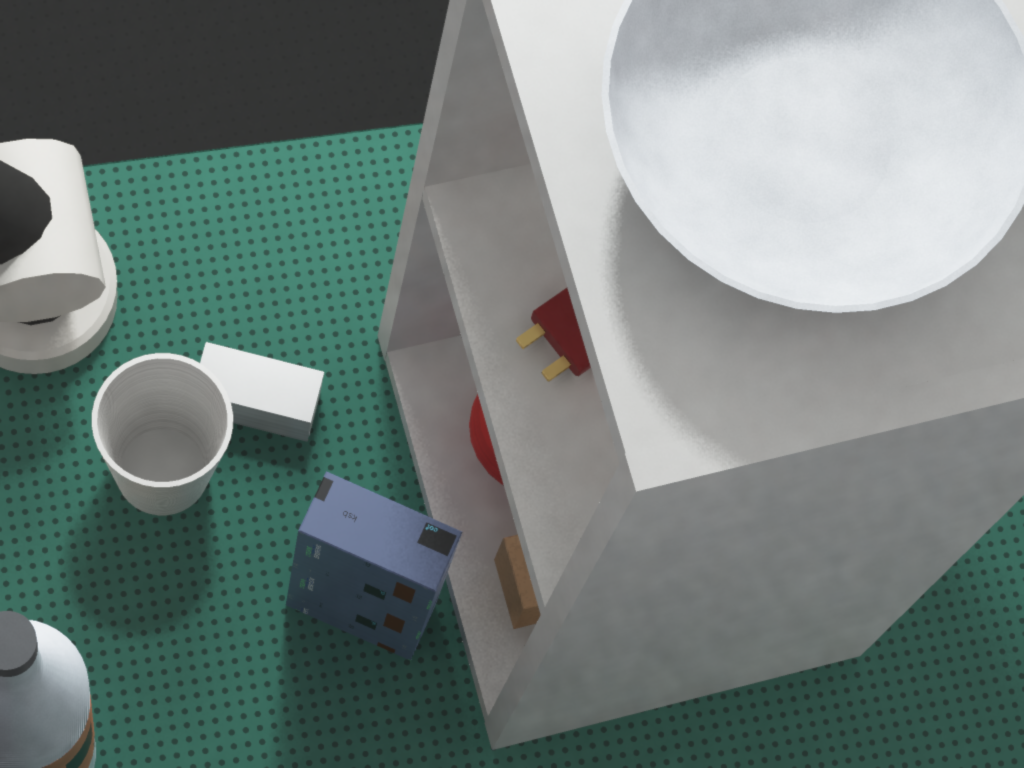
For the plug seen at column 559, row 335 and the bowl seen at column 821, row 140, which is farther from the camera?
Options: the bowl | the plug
the plug
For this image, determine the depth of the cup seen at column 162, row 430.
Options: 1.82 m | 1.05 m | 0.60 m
1.82 m
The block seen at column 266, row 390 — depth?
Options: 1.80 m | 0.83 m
1.80 m
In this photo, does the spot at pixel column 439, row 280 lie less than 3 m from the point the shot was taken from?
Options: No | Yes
Yes
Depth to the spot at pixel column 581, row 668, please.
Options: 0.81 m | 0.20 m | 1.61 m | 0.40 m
1.61 m
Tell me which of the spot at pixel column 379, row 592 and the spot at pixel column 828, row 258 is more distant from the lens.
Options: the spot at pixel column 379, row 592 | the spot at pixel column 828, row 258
the spot at pixel column 379, row 592
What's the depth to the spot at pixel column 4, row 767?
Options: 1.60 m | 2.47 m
1.60 m
